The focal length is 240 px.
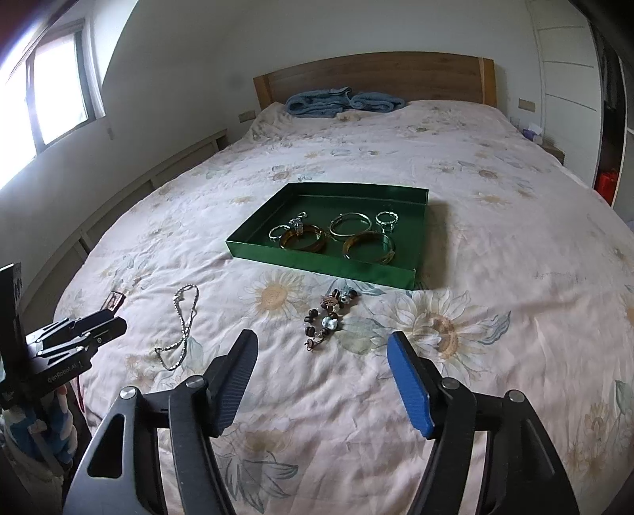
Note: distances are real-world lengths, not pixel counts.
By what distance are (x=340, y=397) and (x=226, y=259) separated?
0.299 meters

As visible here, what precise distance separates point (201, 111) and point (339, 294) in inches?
84.72

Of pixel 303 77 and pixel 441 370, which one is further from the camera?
pixel 303 77

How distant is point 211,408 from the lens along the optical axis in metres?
0.065

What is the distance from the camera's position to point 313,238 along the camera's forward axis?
1.281 feet

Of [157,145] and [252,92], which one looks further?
[252,92]

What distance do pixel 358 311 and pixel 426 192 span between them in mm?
272

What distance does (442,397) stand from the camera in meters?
0.070

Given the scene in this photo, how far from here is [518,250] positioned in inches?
10.98

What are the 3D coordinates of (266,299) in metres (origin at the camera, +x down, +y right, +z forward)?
(0.038, -0.073, 0.310)

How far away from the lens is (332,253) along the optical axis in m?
0.360

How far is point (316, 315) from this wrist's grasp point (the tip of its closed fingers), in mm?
150

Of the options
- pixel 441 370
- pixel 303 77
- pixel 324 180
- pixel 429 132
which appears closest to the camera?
pixel 441 370

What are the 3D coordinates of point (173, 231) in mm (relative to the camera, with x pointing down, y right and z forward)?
(-101, -390, 549)

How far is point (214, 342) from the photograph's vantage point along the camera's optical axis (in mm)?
277

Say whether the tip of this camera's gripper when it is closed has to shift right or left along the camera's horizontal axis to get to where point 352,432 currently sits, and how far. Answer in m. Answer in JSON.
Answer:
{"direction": "right", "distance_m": 0.025}

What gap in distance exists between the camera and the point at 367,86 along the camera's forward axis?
1369 millimetres

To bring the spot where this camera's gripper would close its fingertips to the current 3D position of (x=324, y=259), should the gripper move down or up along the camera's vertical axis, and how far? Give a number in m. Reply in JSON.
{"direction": "up", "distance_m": 0.050}

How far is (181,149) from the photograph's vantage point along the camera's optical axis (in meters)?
1.486

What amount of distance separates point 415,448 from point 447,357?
9.6cm

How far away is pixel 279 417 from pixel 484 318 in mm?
238

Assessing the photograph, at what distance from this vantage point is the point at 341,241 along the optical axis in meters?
0.376

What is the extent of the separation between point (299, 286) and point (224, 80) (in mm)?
2264

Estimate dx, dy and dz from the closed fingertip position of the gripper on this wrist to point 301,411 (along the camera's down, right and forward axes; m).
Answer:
(0.096, -0.021, 0.072)

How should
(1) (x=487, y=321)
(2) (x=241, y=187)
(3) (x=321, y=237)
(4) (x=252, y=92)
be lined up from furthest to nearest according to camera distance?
(4) (x=252, y=92), (2) (x=241, y=187), (3) (x=321, y=237), (1) (x=487, y=321)

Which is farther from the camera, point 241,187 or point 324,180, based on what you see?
point 241,187

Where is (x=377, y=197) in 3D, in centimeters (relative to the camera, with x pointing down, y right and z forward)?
(-14.0, 10.7, 45.4)
